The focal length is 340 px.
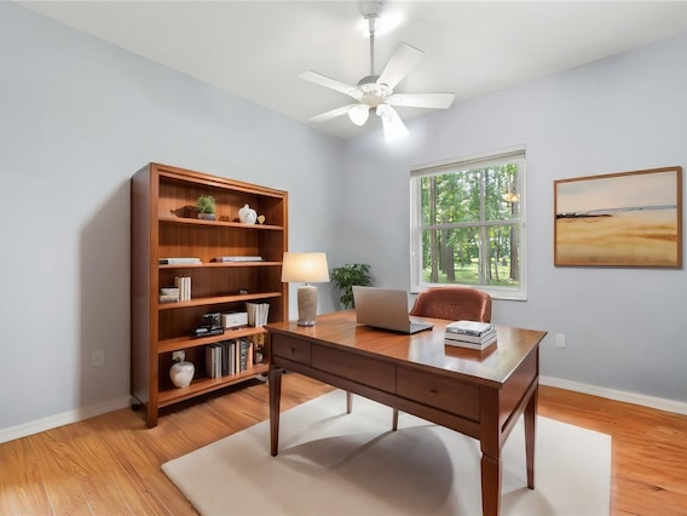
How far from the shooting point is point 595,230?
2.84 metres

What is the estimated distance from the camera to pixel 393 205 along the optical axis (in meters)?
4.16

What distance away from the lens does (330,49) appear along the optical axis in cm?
267

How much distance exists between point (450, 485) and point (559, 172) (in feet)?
8.79

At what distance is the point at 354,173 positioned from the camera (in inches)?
178

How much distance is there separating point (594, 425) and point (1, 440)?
389 cm

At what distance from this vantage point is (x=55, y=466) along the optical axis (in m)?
1.92

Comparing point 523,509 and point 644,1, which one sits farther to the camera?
point 644,1

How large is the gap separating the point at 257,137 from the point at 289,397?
262cm

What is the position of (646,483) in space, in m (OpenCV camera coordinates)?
(1.56, 1.16, 1.76)

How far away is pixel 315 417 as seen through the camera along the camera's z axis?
2495mm

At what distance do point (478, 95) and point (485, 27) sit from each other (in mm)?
1052

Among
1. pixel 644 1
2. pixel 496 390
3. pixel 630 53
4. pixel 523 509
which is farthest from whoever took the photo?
pixel 630 53

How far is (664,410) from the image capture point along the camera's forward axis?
8.40ft

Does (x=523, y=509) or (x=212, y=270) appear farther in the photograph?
(x=212, y=270)

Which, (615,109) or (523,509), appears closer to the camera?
(523,509)

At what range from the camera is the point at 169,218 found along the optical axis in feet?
8.51

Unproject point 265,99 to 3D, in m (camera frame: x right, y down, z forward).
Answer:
(-0.81, -1.65, 3.57)

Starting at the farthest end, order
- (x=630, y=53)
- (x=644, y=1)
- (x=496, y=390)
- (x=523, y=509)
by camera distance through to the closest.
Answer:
(x=630, y=53) → (x=644, y=1) → (x=523, y=509) → (x=496, y=390)

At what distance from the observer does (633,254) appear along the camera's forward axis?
8.82ft

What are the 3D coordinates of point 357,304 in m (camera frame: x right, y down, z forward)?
(0.08, 0.26, 1.93)

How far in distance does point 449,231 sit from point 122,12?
3.39 metres

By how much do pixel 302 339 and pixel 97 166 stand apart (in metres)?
2.12
